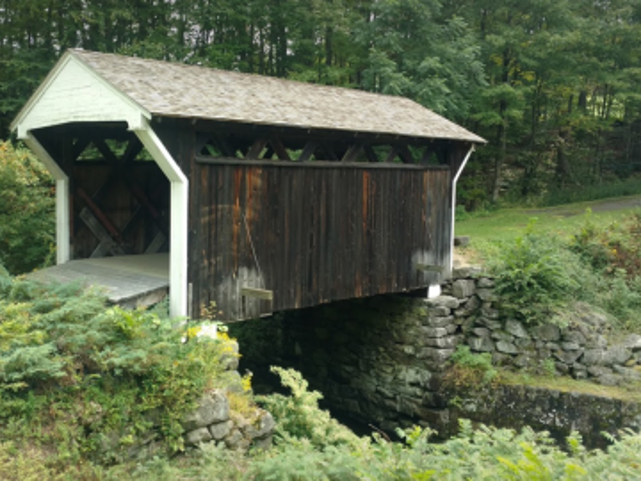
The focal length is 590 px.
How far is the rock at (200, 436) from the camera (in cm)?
574.0
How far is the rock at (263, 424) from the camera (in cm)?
630.1
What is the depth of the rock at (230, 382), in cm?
634.0
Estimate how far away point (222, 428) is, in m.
5.932
